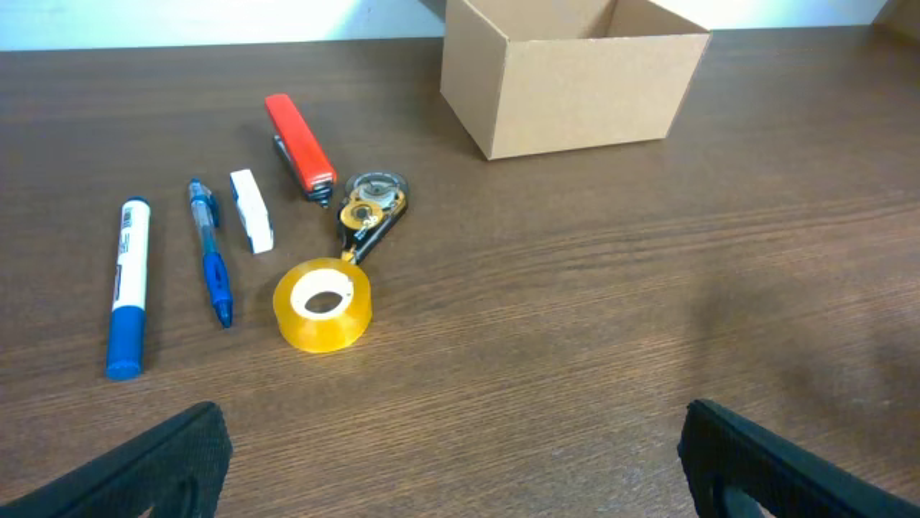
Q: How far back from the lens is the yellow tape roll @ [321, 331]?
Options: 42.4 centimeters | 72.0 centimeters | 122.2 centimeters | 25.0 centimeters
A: 25.0 centimeters
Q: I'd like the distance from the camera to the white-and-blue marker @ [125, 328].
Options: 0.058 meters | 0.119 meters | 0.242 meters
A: 0.242 meters
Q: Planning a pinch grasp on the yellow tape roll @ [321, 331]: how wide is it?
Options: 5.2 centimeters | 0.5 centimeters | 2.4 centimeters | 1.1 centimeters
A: 5.2 centimeters
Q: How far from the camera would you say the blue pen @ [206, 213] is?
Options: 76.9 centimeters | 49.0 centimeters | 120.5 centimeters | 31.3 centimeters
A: 31.3 centimeters
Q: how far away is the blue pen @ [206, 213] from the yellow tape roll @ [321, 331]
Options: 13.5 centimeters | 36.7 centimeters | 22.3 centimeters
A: 13.5 centimeters
